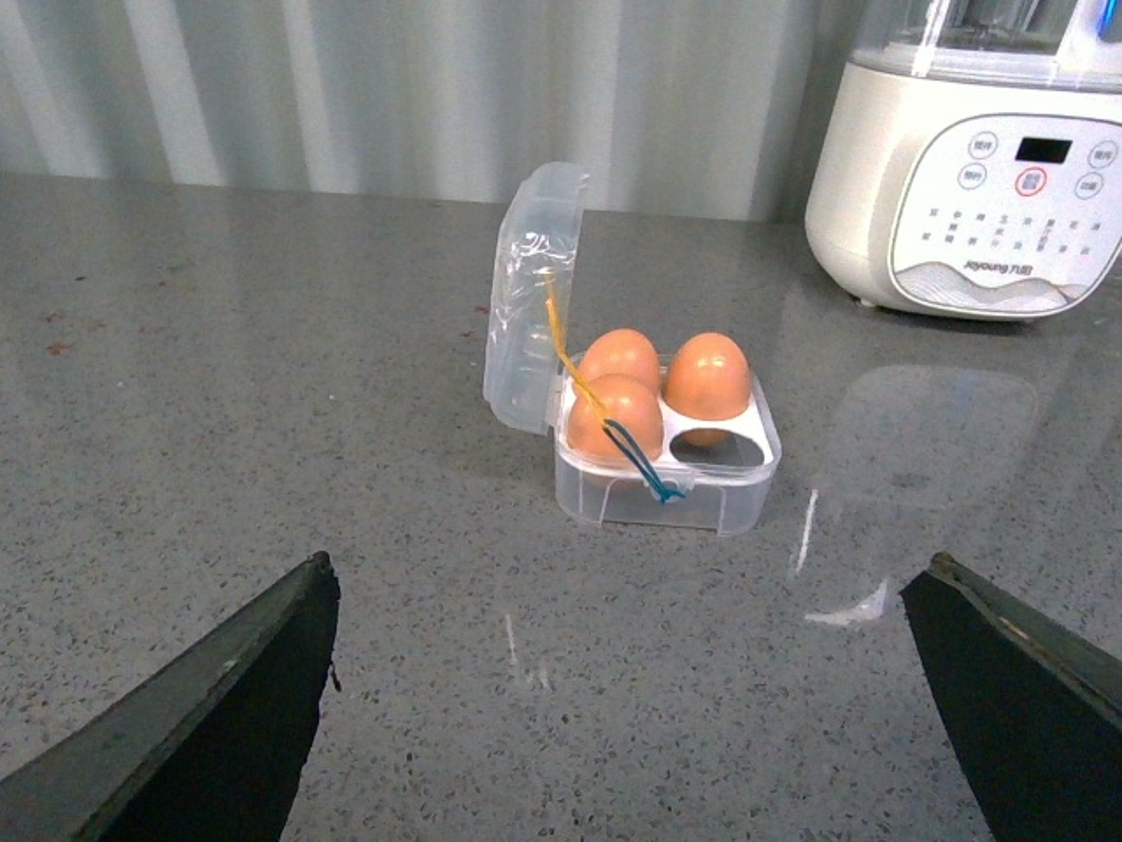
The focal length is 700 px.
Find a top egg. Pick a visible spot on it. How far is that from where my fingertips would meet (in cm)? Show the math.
Where the fingertips would meet: pixel (621, 579), depth: about 10.2 cm
Top egg: pixel (621, 351), depth: about 33.0 cm
Ahead = object depth - fingertip depth = 33.0 - 10.2 = 22.8 cm
Right of the fingertips: about 2.0 cm
Down from the fingertips: about -5.9 cm
Total distance = sqrt(ahead^2 + right^2 + down^2) = sqrt(22.8^2 + 2.0^2 + (-5.9)^2) = 23.6 cm
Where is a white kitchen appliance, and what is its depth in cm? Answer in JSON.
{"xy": [968, 192], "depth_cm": 45.6}
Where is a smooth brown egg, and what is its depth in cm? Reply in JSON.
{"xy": [628, 402], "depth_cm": 29.5}
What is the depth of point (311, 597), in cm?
9.0
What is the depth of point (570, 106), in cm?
70.3
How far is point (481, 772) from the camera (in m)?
0.213
